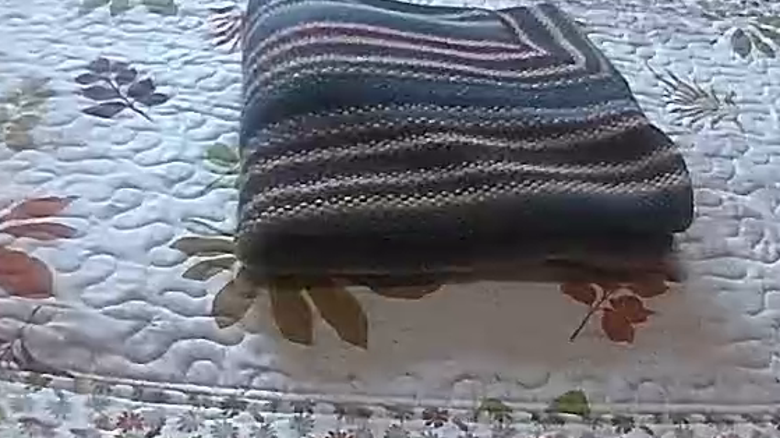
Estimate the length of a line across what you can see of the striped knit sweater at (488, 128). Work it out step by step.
Real size: about 24.4 cm
Endpoints: (241, 123), (661, 132)
Size in pixels = sqrt((661 - 241)^2 + (132 - 123)^2) = 420 px
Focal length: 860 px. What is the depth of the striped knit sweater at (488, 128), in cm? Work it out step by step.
Depth = focal length * real size / size in pixels = 860 * 24.4 / 420 = 50.0 cm
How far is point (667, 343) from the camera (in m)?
0.431
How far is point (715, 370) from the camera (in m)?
0.419
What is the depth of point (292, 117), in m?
0.477
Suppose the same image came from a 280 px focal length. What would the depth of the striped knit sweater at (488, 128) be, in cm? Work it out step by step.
Depth = focal length * real size / size in pixels = 280 * 24.4 / 420 = 16.3 cm
